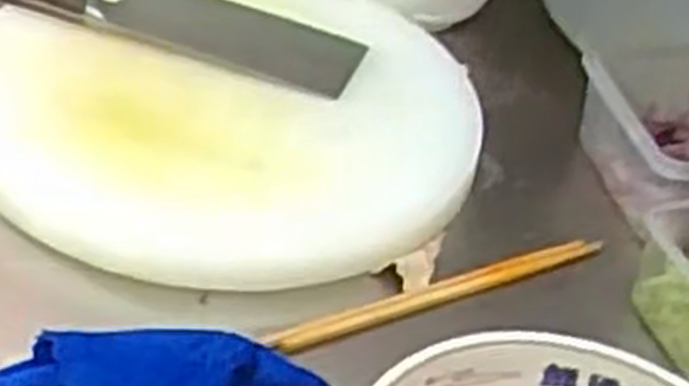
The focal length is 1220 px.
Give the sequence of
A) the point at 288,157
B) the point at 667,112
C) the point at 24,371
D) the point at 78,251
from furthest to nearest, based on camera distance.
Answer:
the point at 667,112
the point at 288,157
the point at 78,251
the point at 24,371

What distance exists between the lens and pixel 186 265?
2.424 feet

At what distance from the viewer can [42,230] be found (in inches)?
29.70

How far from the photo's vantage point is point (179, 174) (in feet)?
2.652

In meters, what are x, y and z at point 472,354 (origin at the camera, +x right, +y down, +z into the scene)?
(0.062, 0.079, 0.611)

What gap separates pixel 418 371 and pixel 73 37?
17.03 inches

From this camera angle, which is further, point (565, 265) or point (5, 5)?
point (5, 5)

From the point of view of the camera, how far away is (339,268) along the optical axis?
752 mm

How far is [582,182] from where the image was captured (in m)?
0.894

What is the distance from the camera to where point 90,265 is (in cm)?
74.2

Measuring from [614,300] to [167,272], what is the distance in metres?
0.285

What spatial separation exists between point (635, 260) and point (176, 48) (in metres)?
0.362

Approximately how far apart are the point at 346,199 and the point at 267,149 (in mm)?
79

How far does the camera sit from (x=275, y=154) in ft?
2.723

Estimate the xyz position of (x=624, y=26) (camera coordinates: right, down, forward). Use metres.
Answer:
(0.235, -0.141, 1.045)

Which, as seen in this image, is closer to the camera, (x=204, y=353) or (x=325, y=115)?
(x=204, y=353)

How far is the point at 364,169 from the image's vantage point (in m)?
0.814

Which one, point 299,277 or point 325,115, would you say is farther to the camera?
point 325,115

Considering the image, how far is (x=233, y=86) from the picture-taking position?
88.6 cm

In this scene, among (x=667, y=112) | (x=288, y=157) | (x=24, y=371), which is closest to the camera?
(x=24, y=371)

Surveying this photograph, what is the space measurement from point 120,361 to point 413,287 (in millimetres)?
208

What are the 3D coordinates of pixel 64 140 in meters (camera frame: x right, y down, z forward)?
(-0.190, -0.035, 0.814)

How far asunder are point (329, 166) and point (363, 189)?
0.037m
